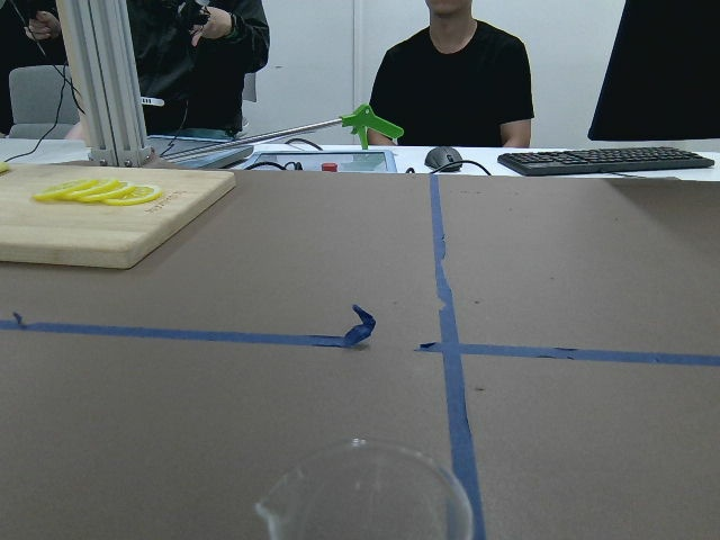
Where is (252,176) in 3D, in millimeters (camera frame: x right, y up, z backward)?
(-136, 115, -651)

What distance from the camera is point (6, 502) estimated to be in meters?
0.20

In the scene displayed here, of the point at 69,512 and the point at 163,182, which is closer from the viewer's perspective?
the point at 69,512

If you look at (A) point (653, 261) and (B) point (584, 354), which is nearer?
(B) point (584, 354)

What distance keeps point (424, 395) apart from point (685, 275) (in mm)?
258

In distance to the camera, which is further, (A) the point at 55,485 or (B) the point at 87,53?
(B) the point at 87,53

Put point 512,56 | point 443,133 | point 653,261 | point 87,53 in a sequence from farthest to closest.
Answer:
1. point 443,133
2. point 512,56
3. point 87,53
4. point 653,261

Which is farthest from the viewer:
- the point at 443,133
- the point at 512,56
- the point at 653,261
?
the point at 443,133

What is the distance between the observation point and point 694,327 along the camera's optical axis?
1.062 feet

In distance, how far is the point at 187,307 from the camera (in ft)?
1.13

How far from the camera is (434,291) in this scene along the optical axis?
367 millimetres

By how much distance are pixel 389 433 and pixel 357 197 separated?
36.7cm

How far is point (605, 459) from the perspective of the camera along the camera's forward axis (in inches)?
8.82

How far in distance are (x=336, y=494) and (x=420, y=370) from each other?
0.304 feet

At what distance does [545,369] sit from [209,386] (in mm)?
179

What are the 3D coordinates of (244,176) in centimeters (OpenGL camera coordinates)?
(-14.6, 11.5, -65.1)

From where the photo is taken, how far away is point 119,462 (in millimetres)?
221

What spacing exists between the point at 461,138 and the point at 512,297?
130.8 centimetres

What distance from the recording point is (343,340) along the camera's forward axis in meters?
0.31

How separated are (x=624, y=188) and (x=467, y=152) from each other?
68.5 centimetres

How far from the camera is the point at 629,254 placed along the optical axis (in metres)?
0.43

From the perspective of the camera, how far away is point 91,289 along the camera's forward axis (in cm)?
36.8

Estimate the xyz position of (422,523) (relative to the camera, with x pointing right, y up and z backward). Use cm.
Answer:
(2.3, -9.6, -19.5)
